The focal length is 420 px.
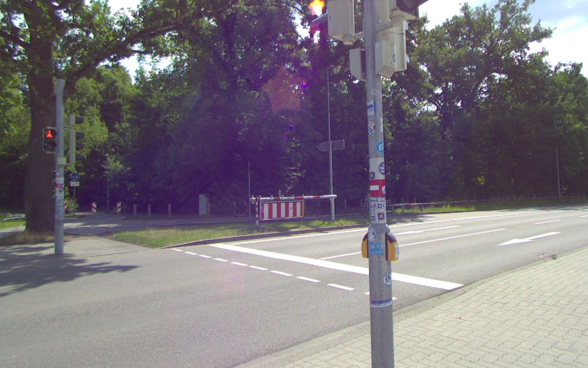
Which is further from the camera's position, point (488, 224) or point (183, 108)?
point (183, 108)

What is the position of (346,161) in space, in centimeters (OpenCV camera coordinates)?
(405, -174, 3308)

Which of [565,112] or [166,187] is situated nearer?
[166,187]

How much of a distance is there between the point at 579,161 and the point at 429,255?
189ft

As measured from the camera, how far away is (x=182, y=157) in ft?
91.7

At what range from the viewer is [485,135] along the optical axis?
45078mm

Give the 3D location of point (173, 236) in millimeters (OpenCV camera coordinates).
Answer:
(-3544, 1464, 12094)

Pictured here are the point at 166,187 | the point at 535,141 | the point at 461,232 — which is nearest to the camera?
the point at 461,232

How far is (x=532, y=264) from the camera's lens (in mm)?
7467

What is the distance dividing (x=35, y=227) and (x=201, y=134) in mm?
12467

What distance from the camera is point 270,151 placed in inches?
1164

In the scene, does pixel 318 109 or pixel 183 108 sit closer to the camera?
pixel 183 108

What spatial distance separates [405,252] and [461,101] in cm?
4410

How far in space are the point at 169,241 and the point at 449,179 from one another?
3966cm

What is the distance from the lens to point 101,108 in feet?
162

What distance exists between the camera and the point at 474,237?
40.8 feet

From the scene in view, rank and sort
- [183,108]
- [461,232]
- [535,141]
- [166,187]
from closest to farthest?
[461,232], [183,108], [166,187], [535,141]

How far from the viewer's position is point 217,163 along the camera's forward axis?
28953 mm

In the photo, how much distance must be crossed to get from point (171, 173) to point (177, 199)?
330 cm

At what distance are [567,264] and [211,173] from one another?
2524cm

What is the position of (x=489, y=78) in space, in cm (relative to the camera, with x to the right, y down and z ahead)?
(2375, -1233, 5153)

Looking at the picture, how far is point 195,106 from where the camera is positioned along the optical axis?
2731 cm

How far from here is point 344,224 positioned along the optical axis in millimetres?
16237
